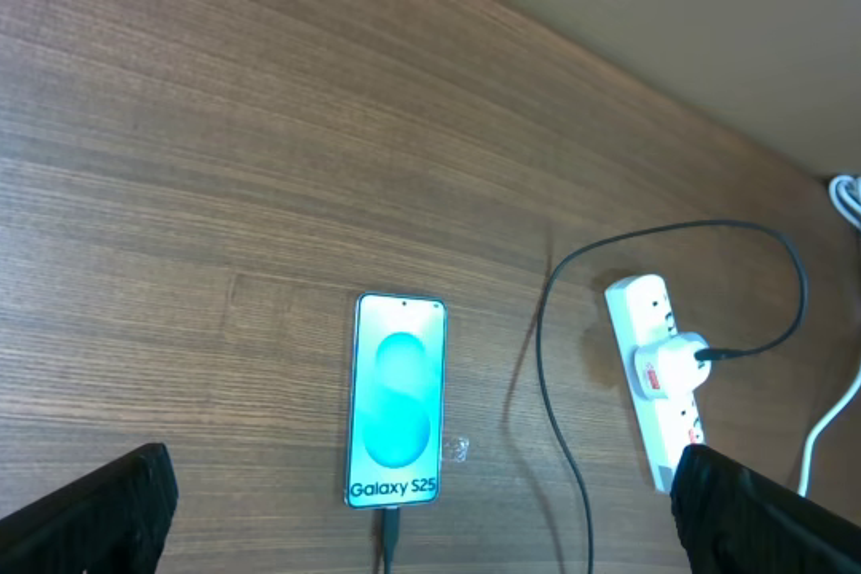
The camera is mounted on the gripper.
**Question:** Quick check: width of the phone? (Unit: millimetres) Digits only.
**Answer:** 67

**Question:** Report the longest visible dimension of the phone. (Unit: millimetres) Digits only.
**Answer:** 146

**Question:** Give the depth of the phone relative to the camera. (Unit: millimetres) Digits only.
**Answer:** 361

